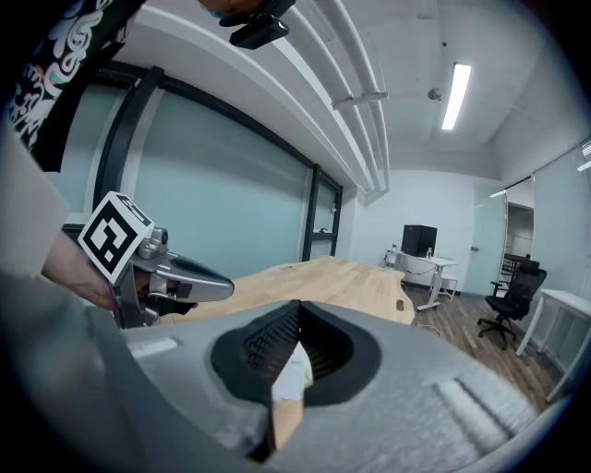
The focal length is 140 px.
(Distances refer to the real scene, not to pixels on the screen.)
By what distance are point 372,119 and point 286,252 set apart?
1584 mm

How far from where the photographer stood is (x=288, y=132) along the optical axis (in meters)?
1.04

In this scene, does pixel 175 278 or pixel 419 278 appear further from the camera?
pixel 419 278

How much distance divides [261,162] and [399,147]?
3.49 metres

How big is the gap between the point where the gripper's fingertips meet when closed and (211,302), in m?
0.46

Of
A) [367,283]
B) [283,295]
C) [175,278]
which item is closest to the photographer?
[175,278]

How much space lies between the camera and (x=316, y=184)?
1644 millimetres

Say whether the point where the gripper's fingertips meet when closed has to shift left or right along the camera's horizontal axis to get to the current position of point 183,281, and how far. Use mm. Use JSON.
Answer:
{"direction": "left", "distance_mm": 116}

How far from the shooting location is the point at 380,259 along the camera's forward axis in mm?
2870

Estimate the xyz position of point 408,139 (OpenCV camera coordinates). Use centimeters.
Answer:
(266.9, -225.1, 250.4)

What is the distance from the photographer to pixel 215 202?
0.85 metres

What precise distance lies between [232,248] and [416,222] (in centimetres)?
339.1

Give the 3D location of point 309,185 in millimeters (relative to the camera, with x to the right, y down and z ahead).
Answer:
(133, -581, 1670)

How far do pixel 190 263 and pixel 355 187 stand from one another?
8.322 ft

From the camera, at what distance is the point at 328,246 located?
2.45m

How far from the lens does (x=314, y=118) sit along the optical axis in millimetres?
1081

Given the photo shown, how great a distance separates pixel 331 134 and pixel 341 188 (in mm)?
1160

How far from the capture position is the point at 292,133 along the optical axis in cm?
104.3

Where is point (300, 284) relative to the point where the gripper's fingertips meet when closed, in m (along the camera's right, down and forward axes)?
(0.015, 0.209, 0.576)

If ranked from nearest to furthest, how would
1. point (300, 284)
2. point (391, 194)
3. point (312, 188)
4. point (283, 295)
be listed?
1. point (283, 295)
2. point (300, 284)
3. point (312, 188)
4. point (391, 194)

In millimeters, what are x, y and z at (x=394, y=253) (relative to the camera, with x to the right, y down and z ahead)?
(816, 182, 1049)

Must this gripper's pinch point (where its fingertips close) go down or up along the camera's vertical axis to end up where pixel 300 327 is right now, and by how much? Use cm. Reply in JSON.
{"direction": "down", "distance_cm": 2.0}

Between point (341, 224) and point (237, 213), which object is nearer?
point (237, 213)

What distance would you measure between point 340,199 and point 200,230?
7.196 feet

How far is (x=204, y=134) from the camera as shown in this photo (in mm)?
689

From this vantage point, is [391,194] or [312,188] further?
[391,194]

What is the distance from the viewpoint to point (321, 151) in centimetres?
128.6
